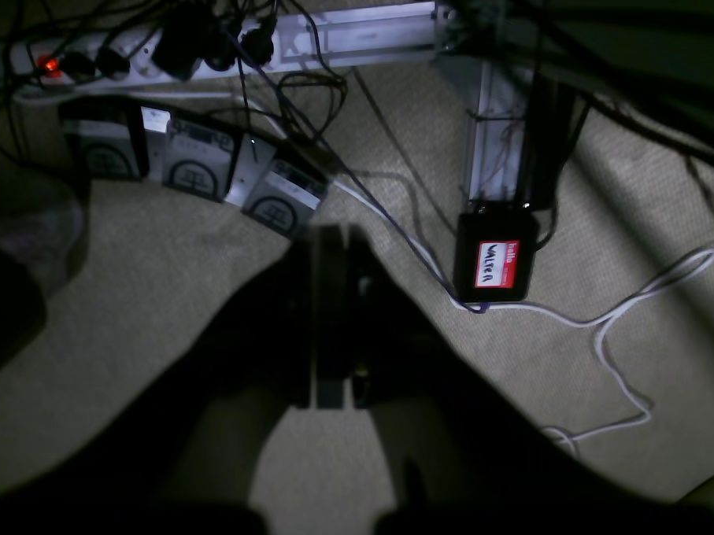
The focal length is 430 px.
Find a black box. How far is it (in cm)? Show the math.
Location: (493, 258)
Edges: (491, 301), (500, 208)
Size in the image = √((500 - 491)² + (301 - 208)²) = 93 px
Physical size ≈ 13.6 cm
Depth = focal length · physical size / size in the image = 430 · 13.6 / 93 = 62.9 cm
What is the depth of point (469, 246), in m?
0.589
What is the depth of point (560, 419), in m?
0.915
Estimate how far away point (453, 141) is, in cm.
59.5
